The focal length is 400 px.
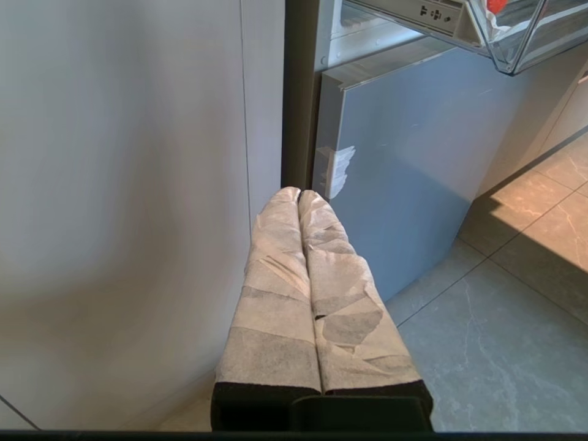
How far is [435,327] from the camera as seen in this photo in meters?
1.201

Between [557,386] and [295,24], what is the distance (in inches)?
44.43

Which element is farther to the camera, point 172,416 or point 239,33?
point 172,416

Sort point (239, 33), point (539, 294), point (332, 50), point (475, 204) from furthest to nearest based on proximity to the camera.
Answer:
point (475, 204) → point (539, 294) → point (332, 50) → point (239, 33)

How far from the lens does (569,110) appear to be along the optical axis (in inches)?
61.93

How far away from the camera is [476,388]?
3.560 ft

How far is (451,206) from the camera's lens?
1.097 m

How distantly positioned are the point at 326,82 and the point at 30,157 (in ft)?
1.260

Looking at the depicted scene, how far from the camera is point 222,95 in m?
0.510

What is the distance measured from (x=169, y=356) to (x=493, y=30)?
746 millimetres

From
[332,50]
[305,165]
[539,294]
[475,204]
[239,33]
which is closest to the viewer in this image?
[239,33]

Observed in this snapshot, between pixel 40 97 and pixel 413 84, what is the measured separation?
514mm

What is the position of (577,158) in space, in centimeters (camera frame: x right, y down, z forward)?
(119.6, -26.2, 181.2)

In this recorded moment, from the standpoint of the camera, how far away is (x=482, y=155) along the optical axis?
103.0 cm

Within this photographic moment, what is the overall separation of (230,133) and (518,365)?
3.424 ft

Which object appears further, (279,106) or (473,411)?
(473,411)

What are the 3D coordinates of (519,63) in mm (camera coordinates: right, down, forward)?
(240, -169, 453)

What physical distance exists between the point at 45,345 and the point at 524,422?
1.093 meters

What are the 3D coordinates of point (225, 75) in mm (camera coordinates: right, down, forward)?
(-86, -180, 495)

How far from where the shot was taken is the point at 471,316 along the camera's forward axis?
1.237 m

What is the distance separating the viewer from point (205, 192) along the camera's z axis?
588 millimetres

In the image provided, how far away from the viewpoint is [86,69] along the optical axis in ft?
1.233

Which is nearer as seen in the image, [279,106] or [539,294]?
[279,106]
